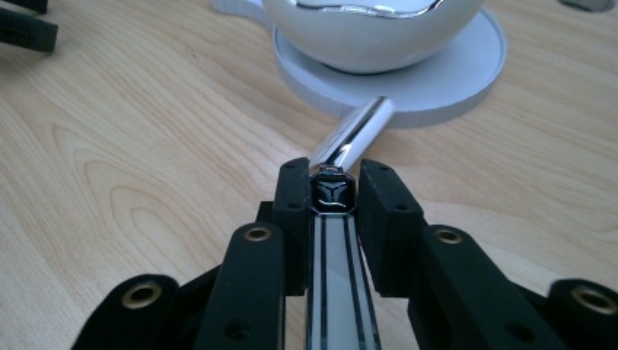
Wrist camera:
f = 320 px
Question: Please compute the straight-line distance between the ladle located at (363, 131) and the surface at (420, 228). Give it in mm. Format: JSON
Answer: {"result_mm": 94}

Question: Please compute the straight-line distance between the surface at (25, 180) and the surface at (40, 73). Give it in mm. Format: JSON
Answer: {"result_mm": 104}

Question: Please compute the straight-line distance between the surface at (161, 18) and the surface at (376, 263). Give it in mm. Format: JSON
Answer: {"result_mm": 293}

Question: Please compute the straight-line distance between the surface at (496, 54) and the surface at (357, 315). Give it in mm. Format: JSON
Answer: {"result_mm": 222}

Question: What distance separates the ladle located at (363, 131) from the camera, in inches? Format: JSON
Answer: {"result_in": 6.5}

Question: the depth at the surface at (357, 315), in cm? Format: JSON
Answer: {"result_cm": 7.0}

